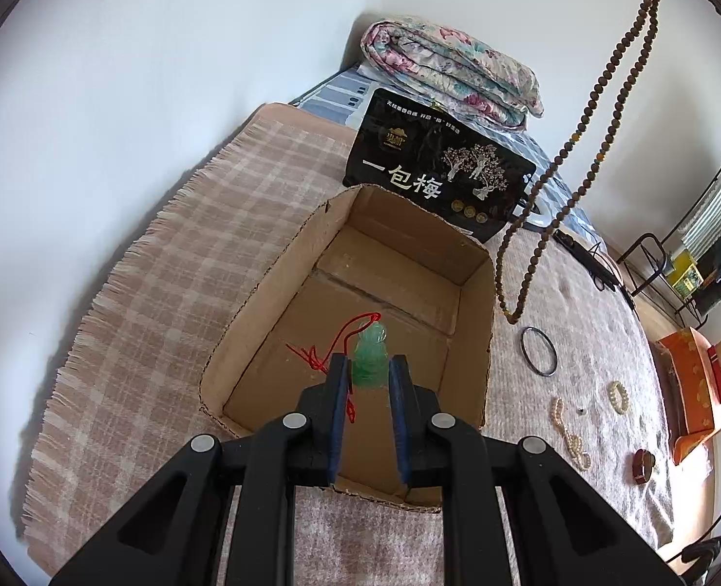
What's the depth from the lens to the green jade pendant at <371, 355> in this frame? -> 12.1 cm
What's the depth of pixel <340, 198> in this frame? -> 27.6 cm
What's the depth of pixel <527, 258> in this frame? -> 44.4 cm
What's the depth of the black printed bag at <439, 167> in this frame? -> 35.5 cm
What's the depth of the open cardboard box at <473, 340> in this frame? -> 25.1 cm
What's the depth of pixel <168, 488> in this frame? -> 4.9 cm
